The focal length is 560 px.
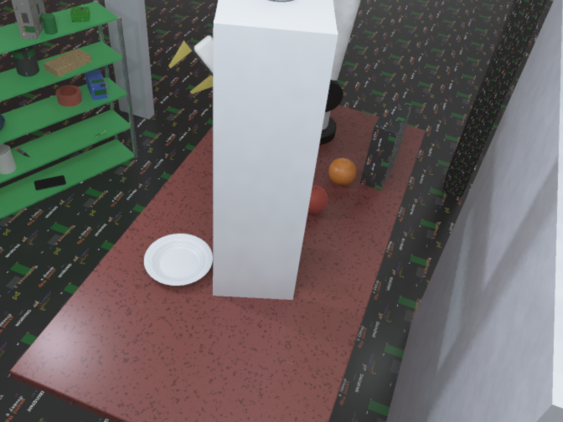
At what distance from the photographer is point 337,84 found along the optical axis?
150.8cm

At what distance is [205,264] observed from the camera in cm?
126.7

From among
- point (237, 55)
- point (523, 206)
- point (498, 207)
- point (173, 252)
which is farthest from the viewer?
point (173, 252)

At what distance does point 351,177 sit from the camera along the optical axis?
4.860 ft

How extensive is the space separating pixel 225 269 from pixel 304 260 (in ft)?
0.759

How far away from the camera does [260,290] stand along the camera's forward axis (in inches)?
47.72

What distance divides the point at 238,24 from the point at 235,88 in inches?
4.03

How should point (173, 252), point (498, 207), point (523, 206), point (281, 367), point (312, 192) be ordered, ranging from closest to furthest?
1. point (523, 206)
2. point (281, 367)
3. point (498, 207)
4. point (173, 252)
5. point (312, 192)

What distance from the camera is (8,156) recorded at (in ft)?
8.072

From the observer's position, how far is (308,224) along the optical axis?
140.2 cm

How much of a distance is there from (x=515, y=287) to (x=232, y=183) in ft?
1.620

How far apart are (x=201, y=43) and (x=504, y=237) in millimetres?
868

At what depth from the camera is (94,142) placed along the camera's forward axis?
271.6 cm

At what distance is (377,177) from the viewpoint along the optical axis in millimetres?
1492

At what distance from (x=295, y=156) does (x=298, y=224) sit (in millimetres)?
169

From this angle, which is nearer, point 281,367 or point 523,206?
point 523,206

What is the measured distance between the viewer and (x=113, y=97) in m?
2.659

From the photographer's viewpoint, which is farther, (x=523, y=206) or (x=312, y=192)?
(x=312, y=192)

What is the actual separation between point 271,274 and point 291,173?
0.924ft

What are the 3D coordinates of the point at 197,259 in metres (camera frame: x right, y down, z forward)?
(-0.193, 0.112, 1.286)

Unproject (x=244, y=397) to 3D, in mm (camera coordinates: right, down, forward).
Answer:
(-71, 354, 1064)

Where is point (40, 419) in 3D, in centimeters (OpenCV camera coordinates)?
(-83.3, 72.1, 195.2)

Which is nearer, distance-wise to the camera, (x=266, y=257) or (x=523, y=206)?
(x=523, y=206)
